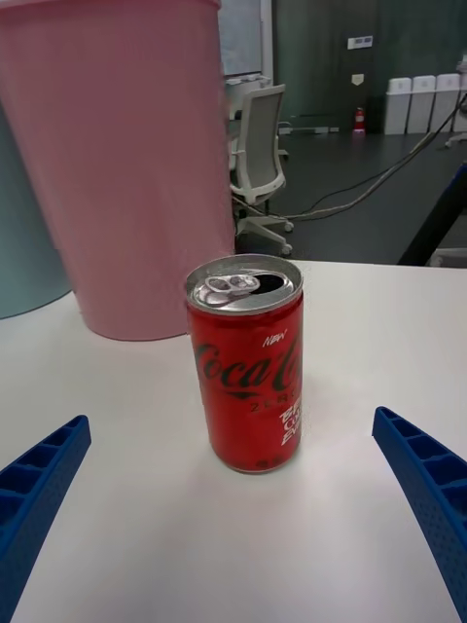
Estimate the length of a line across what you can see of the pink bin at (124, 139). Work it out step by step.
Real size ≈ 13.8 cm
Edges: (29, 172), (226, 160)
Size in pixels = sqrt((226 - 29)^2 + (172 - 160)^2) = 197 px
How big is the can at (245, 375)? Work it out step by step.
Real size ≈ 11.1 cm
Edges: (245, 255), (245, 471)
Size in pixels = 471 - 255 = 216 px
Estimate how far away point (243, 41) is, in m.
3.618
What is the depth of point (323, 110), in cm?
610.7
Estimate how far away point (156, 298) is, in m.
0.291
